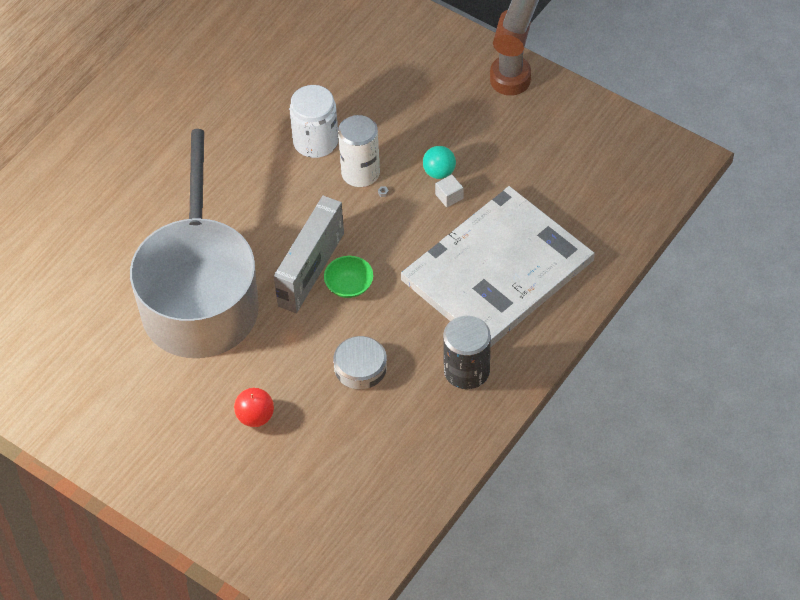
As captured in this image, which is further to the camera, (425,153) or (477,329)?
(425,153)

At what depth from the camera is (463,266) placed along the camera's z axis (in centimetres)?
329.3

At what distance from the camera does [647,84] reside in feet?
15.492

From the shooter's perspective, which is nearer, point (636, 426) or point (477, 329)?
point (477, 329)

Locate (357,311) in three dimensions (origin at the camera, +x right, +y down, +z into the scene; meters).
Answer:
(-0.070, 0.019, 3.275)

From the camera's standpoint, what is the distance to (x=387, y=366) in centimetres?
321.3

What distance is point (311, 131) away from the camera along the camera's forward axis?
11.127 ft

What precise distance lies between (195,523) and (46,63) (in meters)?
0.879

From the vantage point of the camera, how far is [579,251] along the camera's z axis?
3305 mm

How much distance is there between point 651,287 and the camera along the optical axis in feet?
14.417

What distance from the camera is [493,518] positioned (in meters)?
4.082

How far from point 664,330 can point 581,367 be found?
0.206m

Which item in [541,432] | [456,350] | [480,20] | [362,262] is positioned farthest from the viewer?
[480,20]

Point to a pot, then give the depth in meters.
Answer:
(195, 279), 3.314 meters

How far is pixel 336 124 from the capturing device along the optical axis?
342.5 centimetres

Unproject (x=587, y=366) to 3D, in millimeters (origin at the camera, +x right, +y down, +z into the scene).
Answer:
(403, 143, 4283)

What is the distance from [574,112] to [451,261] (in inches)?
15.74

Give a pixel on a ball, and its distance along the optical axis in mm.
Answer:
(439, 162), 3381 mm

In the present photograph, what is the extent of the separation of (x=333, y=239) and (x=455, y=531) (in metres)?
0.968
